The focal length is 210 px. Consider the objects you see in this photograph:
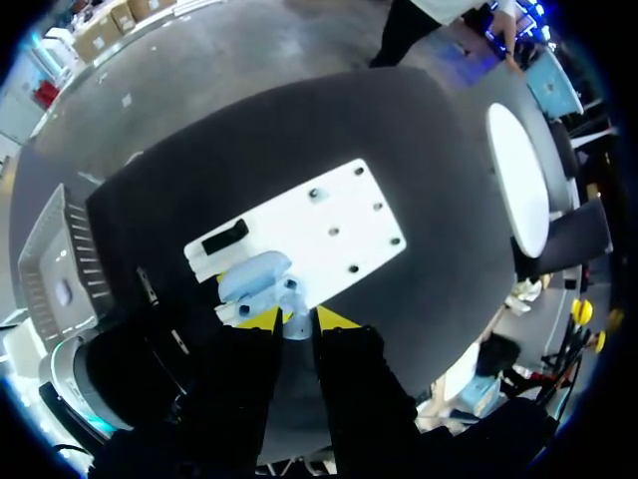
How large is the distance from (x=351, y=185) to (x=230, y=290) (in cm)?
24.1

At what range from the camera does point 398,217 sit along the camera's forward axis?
0.311 meters

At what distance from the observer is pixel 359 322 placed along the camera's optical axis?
0.950 ft

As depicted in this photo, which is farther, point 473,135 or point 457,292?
point 473,135

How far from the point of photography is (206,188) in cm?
27.3

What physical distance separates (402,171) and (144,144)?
1.386 meters

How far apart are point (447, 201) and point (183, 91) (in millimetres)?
1543

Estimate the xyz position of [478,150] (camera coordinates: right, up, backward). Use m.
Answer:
(0.426, 0.204, -0.361)

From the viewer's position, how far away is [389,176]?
1.035 feet

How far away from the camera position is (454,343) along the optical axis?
1.029 ft

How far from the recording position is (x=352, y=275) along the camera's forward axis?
0.948 feet

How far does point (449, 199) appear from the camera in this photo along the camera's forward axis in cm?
33.1

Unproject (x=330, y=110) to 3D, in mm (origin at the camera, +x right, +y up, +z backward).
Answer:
(40, 206, -312)

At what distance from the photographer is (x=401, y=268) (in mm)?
305

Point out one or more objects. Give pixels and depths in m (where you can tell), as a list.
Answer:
- open case [254, 280]: 0.115 m
- earbud [290, 320]

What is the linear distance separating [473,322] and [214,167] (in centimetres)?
58.1

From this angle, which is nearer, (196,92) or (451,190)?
(451,190)
